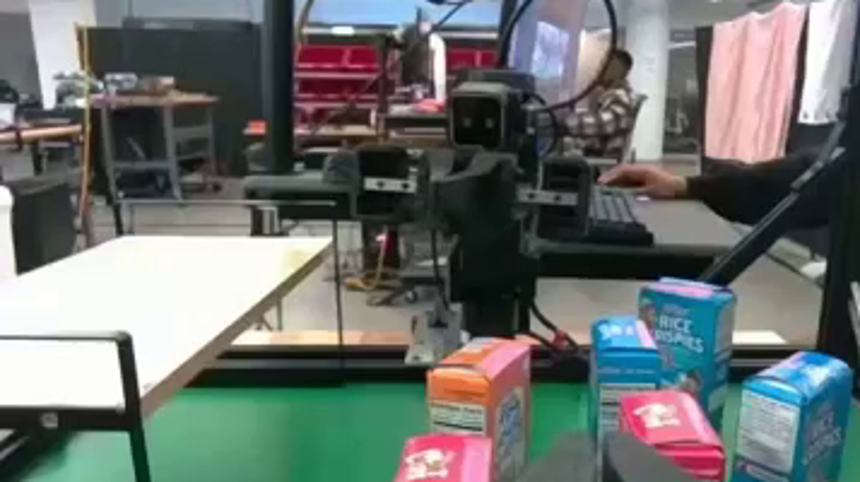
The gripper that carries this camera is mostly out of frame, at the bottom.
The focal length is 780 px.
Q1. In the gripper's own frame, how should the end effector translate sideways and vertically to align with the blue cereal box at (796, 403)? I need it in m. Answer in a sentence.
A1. You'd move 0.138 m right and 0.132 m down.

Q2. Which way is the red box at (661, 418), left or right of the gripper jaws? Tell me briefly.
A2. Looks like right.

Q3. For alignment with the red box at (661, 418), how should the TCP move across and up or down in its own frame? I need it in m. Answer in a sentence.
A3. The gripper should go 0.056 m right and 0.122 m down.

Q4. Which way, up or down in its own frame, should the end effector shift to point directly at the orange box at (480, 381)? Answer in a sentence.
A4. It's down.

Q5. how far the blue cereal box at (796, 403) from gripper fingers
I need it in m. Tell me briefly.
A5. roughly 0.354 m

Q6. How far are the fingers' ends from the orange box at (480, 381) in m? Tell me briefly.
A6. 0.268 m from the fingertips.

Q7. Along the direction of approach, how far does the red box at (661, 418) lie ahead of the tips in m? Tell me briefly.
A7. 0.260 m more.

